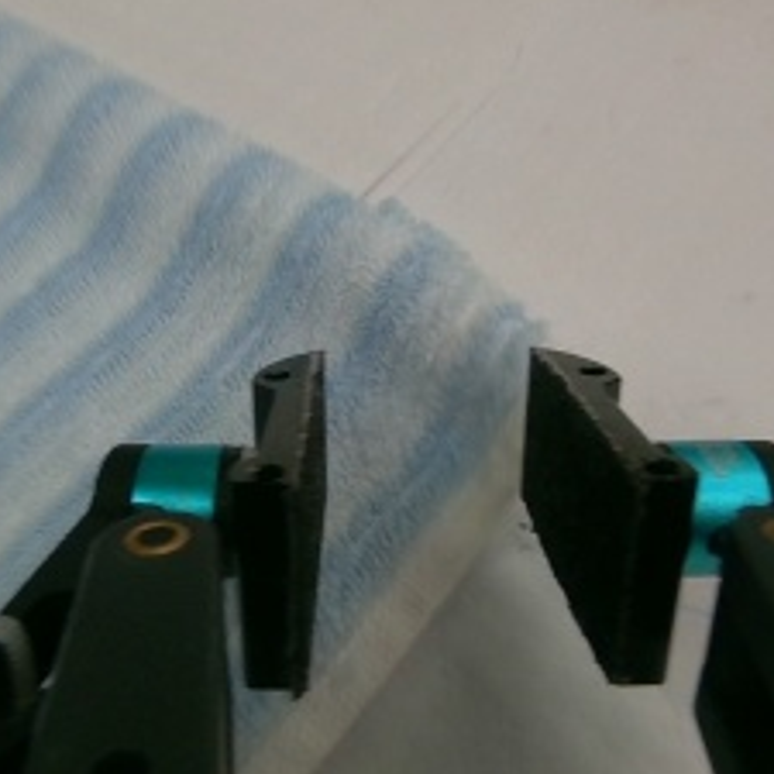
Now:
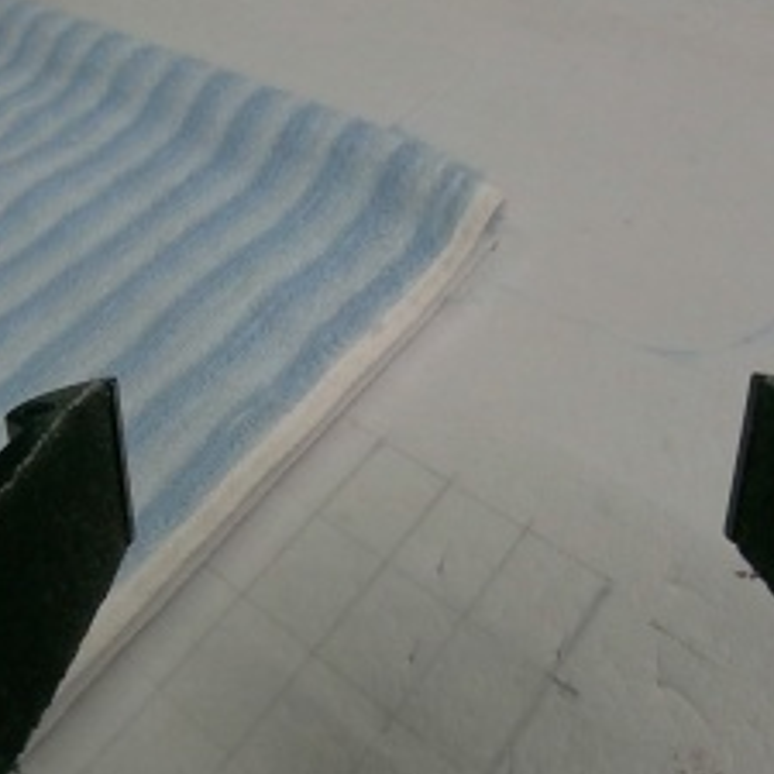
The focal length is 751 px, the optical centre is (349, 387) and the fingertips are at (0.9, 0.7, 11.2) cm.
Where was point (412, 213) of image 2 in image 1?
[417, 404]
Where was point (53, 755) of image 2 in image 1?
out of view
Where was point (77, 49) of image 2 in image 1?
out of view
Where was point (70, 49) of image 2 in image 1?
out of view
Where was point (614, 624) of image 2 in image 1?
out of view
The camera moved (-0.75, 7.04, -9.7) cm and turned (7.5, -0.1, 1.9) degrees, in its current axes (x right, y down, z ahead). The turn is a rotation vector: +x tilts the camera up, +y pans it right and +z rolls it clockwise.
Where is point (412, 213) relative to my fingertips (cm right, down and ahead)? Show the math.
Same point in image 1: (417, 404)
Lens distortion: small
With the camera's turn undone = (417, 404) rotated by (-7.5, 0.1, -1.9) degrees = (421, 501)
Shift in y = 501 - 213 = 288 px
Pixels from centre = 501 - 387 = 114 px
Depth = (focal length * move down - pixels from centre * move ahead) / shift = (751 * 7.04 - 114 * (-9.7)) / 288 = (5287.04 - (-1105.8)) / 288 = 6392.84 / 288 = 22.2 cm
Right of the camera = (x - centre x) * depth / focal length = (412 - 349) * 22.2 / 751 = 1.9 cm
Down from the camera = (y - centre y) * depth / focal length = (213 - 387) * 22.2 / 751 = -5.1 cm
Offset = (right, down, depth) - fingertips = (1.9, -5.1, 22.2) - (0.9, 0.7, 11.2) = (1.0, -5.8, 11.0) cm
Would closing now pinch that exact spot? no
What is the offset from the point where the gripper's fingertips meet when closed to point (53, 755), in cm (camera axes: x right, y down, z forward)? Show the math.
Same point in image 1: out of view, so can't triangulate
Depth by eye ≈ 13.9 cm
Right of the camera = (x - centre x) * depth / focal length = (53 - 349) * 13.9 / 751 = -5.5 cm
Down from the camera = (y - centre y) * depth / focal length = (755 - 387) * 13.9 / 751 = 6.8 cm
Offset = (right, down, depth) - fingertips = (-5.5, 6.8, 13.9) - (0.9, 0.7, 11.2) = (-6.4, 6.1, 2.7) cm
Would closing now pinch that exact spot? no
